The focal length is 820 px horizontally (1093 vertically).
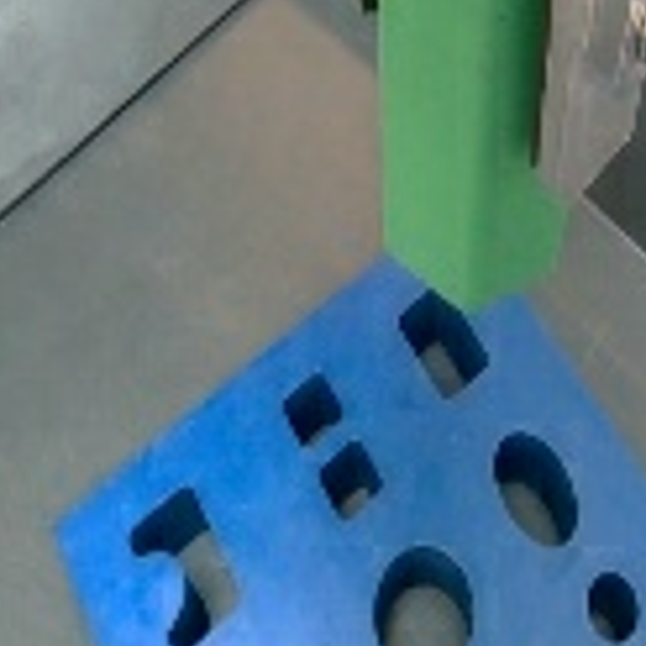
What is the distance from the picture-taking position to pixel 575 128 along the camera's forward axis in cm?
11.5

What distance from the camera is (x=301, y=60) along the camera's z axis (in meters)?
0.543

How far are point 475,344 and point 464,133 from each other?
0.970ft

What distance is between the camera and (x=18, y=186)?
518 mm

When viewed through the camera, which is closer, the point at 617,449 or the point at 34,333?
the point at 617,449

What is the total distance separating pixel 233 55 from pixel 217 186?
80 mm

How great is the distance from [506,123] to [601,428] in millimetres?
282

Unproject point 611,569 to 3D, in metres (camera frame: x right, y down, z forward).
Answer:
(0.128, 0.082, 0.358)

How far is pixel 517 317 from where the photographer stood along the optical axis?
0.405m

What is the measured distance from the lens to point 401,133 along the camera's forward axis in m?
0.139

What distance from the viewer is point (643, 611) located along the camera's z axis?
35.0 cm

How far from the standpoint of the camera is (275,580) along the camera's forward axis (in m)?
0.375

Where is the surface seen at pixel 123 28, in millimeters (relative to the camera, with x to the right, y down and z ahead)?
(-126, -142, 533)

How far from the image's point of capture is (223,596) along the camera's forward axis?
0.421 metres

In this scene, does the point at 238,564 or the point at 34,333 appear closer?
the point at 238,564

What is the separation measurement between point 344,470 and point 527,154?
28.4cm

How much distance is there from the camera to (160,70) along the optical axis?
1.790 ft

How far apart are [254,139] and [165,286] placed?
0.091m

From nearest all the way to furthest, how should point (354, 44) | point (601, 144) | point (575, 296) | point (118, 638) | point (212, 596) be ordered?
point (601, 144) → point (118, 638) → point (212, 596) → point (575, 296) → point (354, 44)

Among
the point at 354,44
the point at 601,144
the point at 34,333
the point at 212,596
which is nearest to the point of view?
the point at 601,144

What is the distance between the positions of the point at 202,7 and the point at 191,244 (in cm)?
13.4

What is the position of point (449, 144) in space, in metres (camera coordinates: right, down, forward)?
(0.021, -0.022, 0.132)

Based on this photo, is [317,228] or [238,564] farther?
[317,228]
